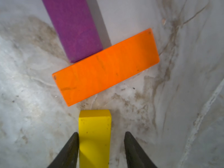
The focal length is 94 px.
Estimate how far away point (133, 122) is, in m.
0.108
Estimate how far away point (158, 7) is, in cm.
8.8
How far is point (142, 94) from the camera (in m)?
0.103
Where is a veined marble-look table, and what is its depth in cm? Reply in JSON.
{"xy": [13, 101], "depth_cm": 8.6}
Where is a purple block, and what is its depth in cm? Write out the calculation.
Location: (74, 29)
Endpoints: (56, 32), (91, 16)
Span in pixels = sqrt((91 - 56)^2 + (32 - 16)^2) = 38 px
Physical span ≈ 2.8 cm
Distance from the camera = focal length * physical span / span in pixels = 94 * 2.8 / 38 = 6.9 cm
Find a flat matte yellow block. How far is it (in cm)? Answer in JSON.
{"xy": [94, 131], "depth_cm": 8.4}
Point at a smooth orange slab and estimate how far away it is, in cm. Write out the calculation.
Location: (105, 66)
Endpoints: (59, 90), (156, 45)
Span in pixels = sqrt((156 - 59)^2 + (90 - 45)^2) = 107 px
Physical span ≈ 8.8 cm
Distance from the camera = focal length * physical span / span in pixels = 94 * 8.8 / 107 = 7.7 cm
